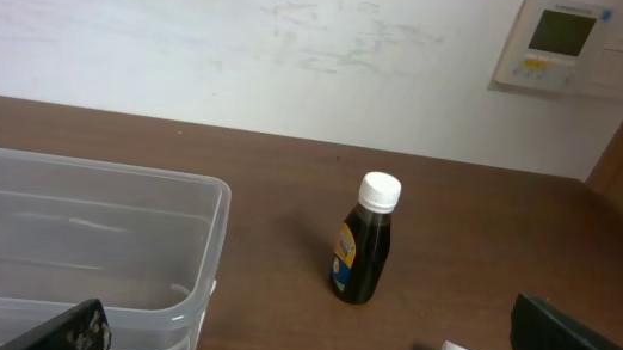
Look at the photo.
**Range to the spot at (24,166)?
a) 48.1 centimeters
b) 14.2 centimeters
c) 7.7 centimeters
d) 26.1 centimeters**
d) 26.1 centimeters

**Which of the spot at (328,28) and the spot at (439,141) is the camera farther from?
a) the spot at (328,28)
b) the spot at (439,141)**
b) the spot at (439,141)

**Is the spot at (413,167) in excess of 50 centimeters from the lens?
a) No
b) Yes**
b) Yes

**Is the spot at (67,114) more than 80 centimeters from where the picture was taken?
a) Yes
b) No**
b) No

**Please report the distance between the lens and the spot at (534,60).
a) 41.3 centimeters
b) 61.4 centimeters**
b) 61.4 centimeters

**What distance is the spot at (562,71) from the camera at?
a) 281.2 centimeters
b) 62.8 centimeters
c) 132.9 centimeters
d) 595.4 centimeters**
b) 62.8 centimeters

